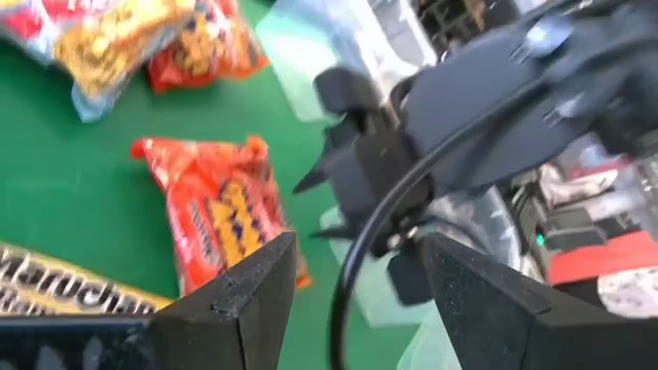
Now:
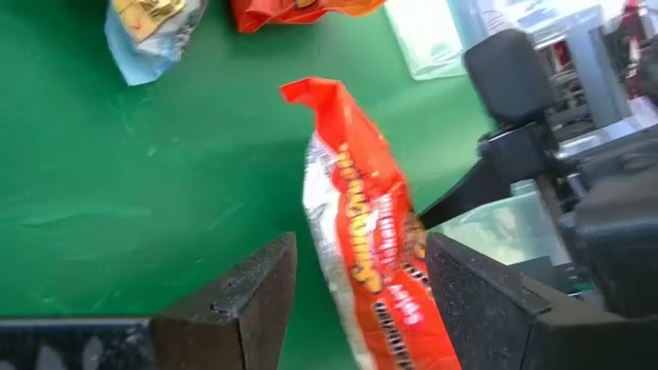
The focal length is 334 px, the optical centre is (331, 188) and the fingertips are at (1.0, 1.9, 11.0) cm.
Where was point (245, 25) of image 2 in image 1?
[158, 90]
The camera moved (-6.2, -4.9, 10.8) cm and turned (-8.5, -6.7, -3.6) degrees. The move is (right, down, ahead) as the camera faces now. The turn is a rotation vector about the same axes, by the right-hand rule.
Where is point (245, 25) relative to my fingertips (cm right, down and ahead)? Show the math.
Same point in image 1: (158, 90)
Lens distortion: small
Corrected for the turn = (158, 90) rotated by (8.5, 6.7, 3.6) degrees = (205, 30)
Shift in x = 205 - 245 = -40 px
Pixels from centre = 205 - 331 = -126 px
Depth = (focal length * move right - pixels from centre * move ahead) / shift = (334 * (-6.2) - (-126) * 10.8) / (-40) = (-2070.8 - (-1360.8)) / (-40) = -710 / (-40) = 17.8 cm
Right of the camera ≈ -4.7 cm
Down from the camera ≈ -8.8 cm
Offset = (right, down, depth) - fingertips = (-4.7, -8.8, 17.8) - (1.0, 1.9, 11.0) = (-5.7, -10.7, 6.8) cm
Between the fingers? no
